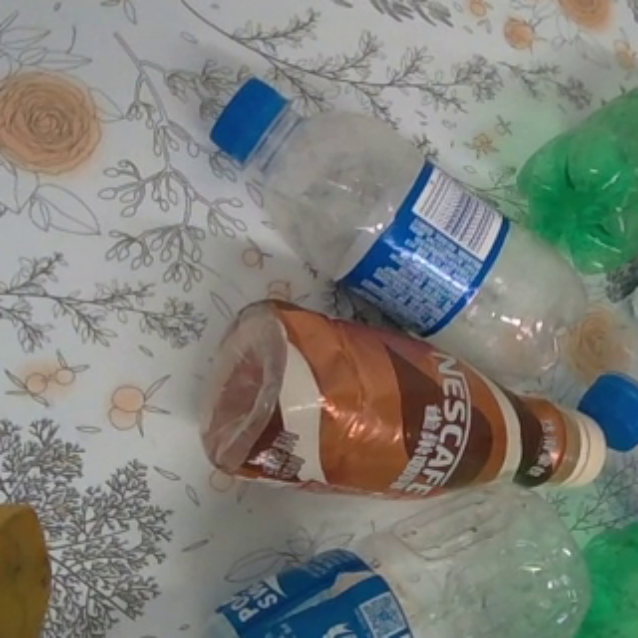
What's the along-axis gap between the gripper tips and the brown Nescafe bottle at (389, 415) (inches)? Round it. -> 5 inches
